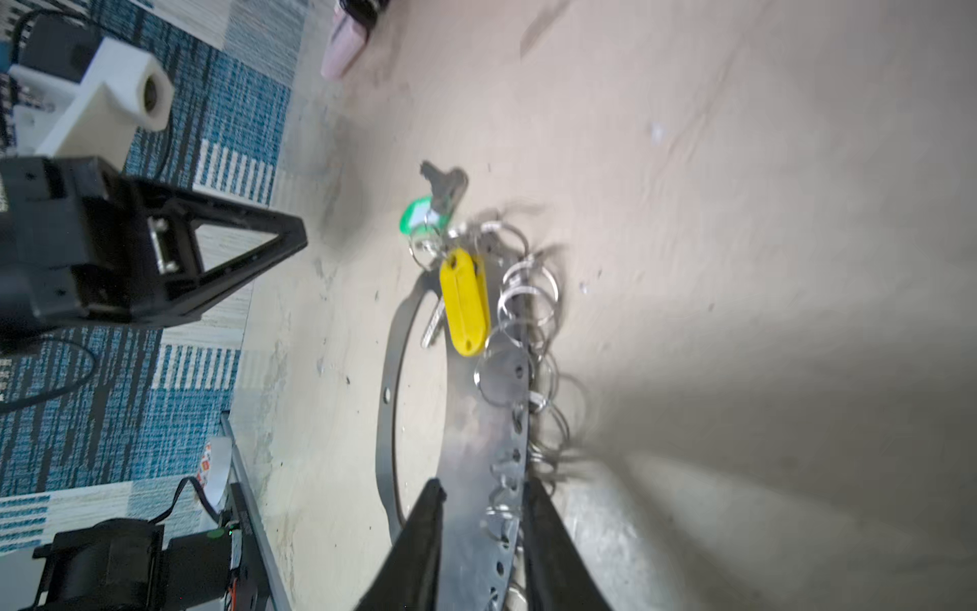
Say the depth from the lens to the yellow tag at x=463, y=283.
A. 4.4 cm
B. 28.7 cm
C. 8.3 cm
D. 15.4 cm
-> D
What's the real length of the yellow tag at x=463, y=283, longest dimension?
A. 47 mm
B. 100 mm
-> A
